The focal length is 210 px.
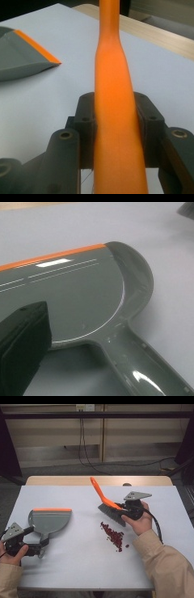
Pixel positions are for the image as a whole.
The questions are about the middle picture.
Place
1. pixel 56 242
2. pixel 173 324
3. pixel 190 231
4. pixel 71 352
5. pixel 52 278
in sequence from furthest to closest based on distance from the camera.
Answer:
pixel 190 231, pixel 56 242, pixel 52 278, pixel 173 324, pixel 71 352

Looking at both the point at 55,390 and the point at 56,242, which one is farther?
the point at 56,242

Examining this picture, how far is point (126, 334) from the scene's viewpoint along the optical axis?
0.443ft

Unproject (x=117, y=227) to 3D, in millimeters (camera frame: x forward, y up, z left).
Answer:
(326, 114, -34)

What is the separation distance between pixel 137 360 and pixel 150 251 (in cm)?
19.4

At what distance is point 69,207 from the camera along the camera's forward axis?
37.1cm

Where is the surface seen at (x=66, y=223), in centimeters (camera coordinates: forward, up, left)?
(32.5, 11.6, 4.6)

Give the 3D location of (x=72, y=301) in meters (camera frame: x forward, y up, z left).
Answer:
(0.200, -0.003, 0.023)

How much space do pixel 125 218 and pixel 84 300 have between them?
0.22 m

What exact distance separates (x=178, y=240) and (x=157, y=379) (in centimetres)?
25.4

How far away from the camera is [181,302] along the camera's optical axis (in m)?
0.21

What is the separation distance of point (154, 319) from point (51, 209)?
0.906 ft

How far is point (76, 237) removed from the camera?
296mm

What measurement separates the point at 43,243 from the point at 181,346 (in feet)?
0.69

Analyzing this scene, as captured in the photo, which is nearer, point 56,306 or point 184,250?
point 56,306

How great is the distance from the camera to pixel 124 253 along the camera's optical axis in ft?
0.78

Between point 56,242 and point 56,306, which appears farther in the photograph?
point 56,242

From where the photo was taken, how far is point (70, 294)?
20.7cm

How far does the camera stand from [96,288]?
0.703 feet

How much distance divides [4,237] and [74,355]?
0.20 metres

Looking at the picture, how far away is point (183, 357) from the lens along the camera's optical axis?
0.16 m

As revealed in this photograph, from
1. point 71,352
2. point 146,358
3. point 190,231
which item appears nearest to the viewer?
point 146,358

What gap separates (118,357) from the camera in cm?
12.2
